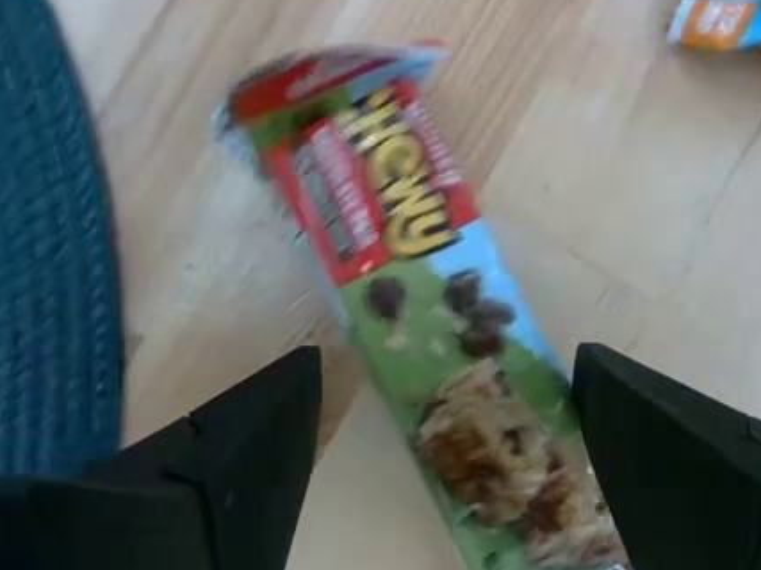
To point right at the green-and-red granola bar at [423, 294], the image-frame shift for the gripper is up.
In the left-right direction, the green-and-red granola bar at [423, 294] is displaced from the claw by 6 mm to the left.
